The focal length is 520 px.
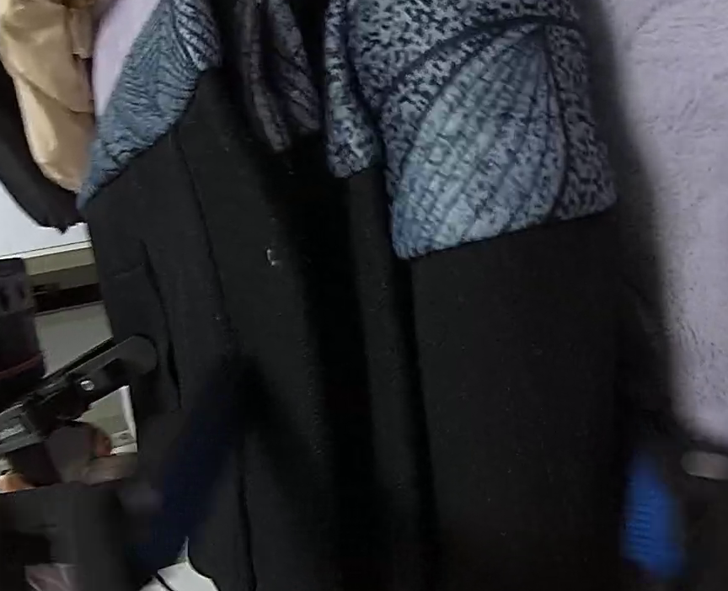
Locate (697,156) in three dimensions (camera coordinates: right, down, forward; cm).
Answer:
(5.0, -2.0, 6.5)

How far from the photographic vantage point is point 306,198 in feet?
0.294

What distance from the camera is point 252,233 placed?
0.312 feet

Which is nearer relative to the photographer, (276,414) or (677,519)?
(677,519)

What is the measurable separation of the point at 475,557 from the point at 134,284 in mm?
183

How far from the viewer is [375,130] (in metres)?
0.084

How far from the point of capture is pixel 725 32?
55 millimetres

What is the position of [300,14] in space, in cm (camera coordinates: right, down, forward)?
(-1.3, -5.2, 8.7)

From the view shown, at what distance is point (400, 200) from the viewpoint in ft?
0.270

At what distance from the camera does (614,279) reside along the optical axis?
2.99 inches

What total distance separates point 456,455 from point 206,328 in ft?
0.251

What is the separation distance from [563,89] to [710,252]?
0.034 meters

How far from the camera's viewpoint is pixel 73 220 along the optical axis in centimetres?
60.7

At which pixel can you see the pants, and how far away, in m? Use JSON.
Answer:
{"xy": [379, 370], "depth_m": 0.091}

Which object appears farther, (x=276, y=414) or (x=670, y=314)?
(x=276, y=414)

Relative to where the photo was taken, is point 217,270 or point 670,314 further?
point 217,270

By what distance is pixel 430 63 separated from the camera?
7.3 cm

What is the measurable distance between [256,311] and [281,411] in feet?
0.069
